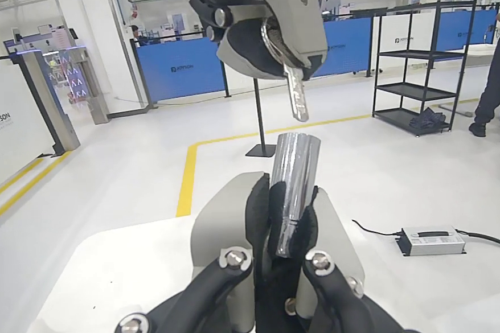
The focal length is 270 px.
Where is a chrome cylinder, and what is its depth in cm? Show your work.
Pixel: (294, 187)
Endpoints: (283, 257), (298, 133)
Apparent size = √((298 - 283)² + (257 - 133)²) = 125 px
Actual size ≈ 5.0 cm
Distance = focal length × actual size / apparent size = 270 × 5.0 / 125 = 10.8 cm
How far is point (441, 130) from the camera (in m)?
2.553
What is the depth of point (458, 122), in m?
2.672
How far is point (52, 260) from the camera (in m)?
1.557
